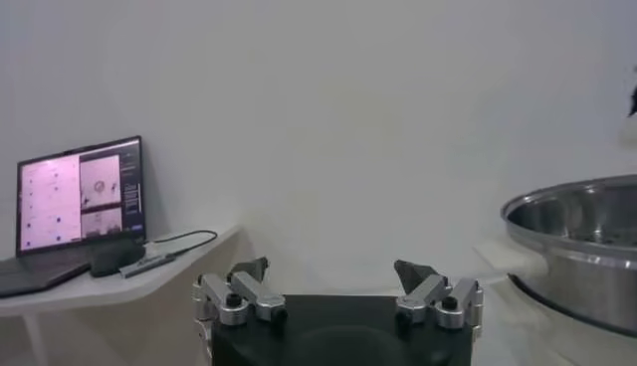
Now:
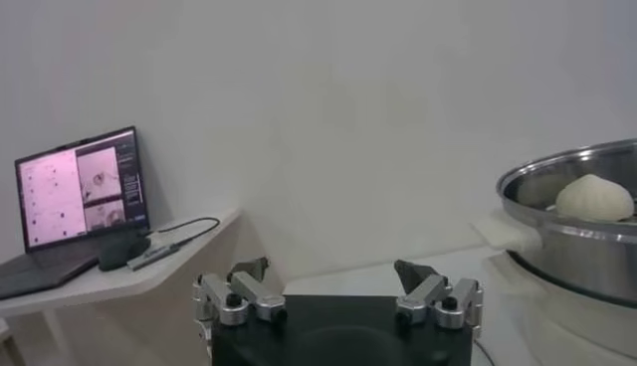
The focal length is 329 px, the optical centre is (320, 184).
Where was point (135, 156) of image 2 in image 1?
[138, 165]
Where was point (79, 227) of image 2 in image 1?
[74, 233]
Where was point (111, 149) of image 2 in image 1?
[116, 157]
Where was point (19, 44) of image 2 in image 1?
[38, 51]
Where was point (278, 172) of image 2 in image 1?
[279, 189]
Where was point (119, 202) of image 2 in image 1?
[118, 210]
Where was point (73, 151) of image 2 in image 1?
[77, 157]
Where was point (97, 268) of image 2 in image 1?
[88, 273]
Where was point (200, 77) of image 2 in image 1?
[210, 91]
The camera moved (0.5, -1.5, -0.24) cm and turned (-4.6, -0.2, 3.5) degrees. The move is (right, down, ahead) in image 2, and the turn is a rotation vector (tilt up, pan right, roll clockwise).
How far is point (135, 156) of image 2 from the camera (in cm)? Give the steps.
Match in image 1: (138, 165)
Lens distortion: small
Corrected for the turn = (138, 165) rotated by (4.6, 0.2, -3.5) degrees = (137, 150)
Disparity in y = 150 - 156 = -6 px, too small to triangulate
Depth by eye ≈ 78.0 cm
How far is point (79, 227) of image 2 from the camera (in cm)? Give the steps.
Match in image 1: (74, 233)
Lens distortion: small
Corrected for the turn = (74, 233) rotated by (4.6, 0.2, -3.5) degrees = (81, 221)
Disparity in y = 221 - 227 = -6 px, too small to triangulate
Depth by eye ≈ 79.2 cm
